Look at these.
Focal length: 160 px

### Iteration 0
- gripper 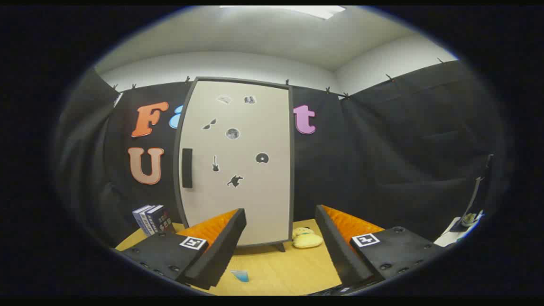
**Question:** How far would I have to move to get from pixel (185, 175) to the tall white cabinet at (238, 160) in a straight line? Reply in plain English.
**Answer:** Looks like 18.0 centimetres.

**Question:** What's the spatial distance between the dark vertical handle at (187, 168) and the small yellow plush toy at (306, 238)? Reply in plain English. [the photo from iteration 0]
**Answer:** Looks like 55.7 centimetres.

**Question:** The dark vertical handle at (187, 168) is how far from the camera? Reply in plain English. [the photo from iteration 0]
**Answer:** Depth: 42.2 centimetres.


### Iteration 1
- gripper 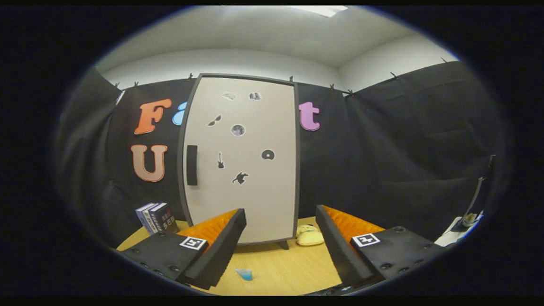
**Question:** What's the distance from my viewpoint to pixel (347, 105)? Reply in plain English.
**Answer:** Estimated at 139.2 centimetres.

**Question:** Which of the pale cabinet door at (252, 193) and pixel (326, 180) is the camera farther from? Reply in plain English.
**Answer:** Pixel (326, 180), it's more distant.

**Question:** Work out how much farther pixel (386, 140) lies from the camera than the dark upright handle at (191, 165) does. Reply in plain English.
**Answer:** Roughly 54.2 centimetres.


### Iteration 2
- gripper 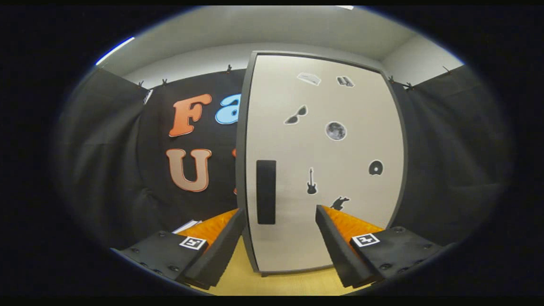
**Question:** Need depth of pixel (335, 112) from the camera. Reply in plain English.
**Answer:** Looks like 29.8 centimetres.


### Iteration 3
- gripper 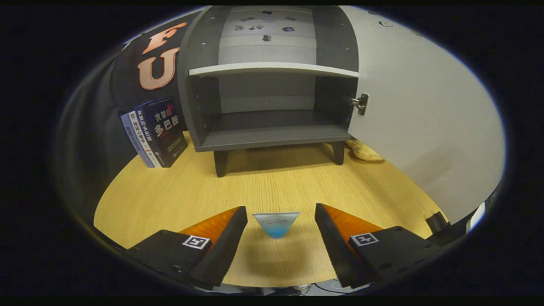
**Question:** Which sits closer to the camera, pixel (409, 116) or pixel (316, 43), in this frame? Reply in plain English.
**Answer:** Pixel (409, 116), by the look of it.

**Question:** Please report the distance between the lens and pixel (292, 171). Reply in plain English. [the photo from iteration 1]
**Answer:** Pixel (292, 171) sits about 54.5 centimetres away.

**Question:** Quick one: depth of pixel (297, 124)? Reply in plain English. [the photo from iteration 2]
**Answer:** Approximately 29.1 centimetres.

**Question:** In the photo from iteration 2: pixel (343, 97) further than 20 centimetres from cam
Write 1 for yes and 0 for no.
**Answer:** 1

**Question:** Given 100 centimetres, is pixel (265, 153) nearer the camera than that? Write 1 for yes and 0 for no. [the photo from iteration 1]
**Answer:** 1

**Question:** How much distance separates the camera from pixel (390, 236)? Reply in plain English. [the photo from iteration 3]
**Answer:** Around 6.1 centimetres.

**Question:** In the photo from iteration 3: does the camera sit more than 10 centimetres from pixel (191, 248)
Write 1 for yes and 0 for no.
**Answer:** 0

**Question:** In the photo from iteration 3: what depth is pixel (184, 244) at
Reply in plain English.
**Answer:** Pixel (184, 244) sits about 6.4 centimetres away.

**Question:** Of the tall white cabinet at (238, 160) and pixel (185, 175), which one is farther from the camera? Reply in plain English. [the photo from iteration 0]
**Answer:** The tall white cabinet at (238, 160) is more distant.

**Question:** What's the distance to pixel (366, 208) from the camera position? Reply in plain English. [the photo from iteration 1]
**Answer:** The depth is 103.8 centimetres.

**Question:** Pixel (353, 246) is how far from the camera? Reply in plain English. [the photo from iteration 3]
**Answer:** 6.5 centimetres or so.

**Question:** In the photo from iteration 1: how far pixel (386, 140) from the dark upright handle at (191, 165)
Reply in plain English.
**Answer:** I get 126.3 centimetres.

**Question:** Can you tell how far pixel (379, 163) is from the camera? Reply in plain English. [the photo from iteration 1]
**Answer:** Roughly 101.1 centimetres.

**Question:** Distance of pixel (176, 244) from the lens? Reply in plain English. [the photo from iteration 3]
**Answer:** About 6.2 centimetres.

